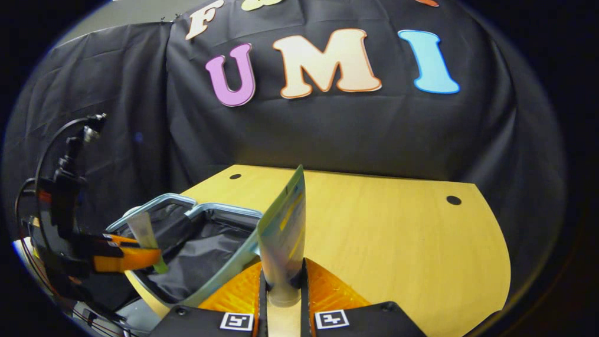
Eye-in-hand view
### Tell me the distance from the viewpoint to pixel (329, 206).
~0.530m.

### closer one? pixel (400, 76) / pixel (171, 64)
Pixel (400, 76).

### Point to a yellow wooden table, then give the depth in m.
(406, 246), 0.343m

